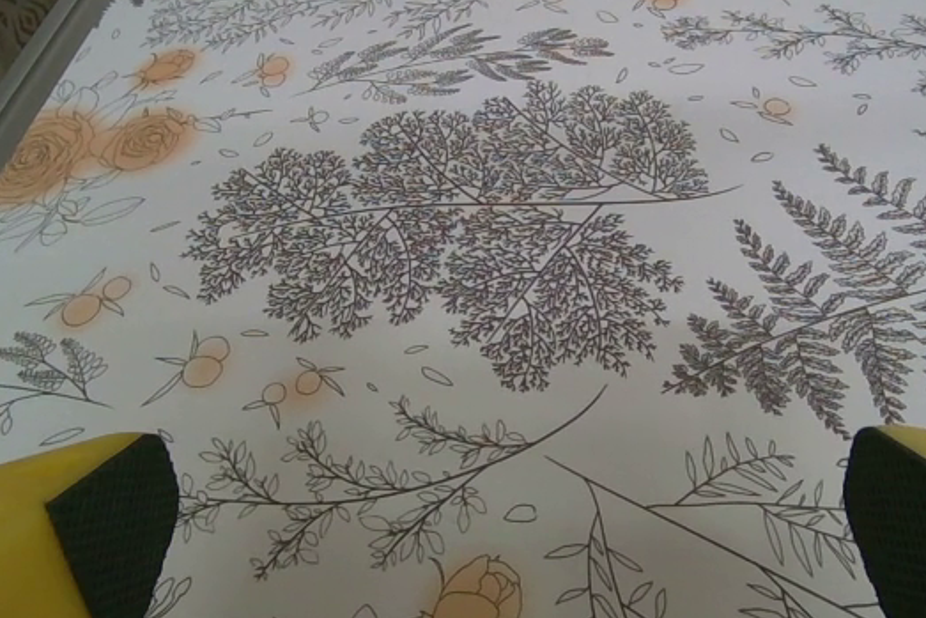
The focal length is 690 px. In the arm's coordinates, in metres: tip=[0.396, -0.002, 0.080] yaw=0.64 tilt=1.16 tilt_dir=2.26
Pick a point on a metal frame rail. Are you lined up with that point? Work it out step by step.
Metal frame rail: at (29, 92)
Spot straight below the gripper: (544, 573)
Offset right in the picture ~ -0.204 m
Offset up in the picture ~ 0.187 m
Picture right, in the arm's axes = (cos(yaw), sin(yaw)) = (cos(0.64), sin(0.64)) = (0.802, 0.597)
Picture up, in the arm's axes = (-sin(yaw), cos(yaw)) = (-0.597, 0.802)
Move = offset right * picture right + offset up * picture up = -0.204 * (0.802, 0.597) + 0.187 * (-0.597, 0.802) = (-0.275, 0.028) m
Target = tip + move = (0.396, -0.002) + (-0.275, 0.028) = (0.121, 0.026) m
Distance to move = sqrt((-0.275)**2 + 0.028**2) = 0.276 m
Lined up (within 0.02 m)? 0.276 >= 0.02, so no
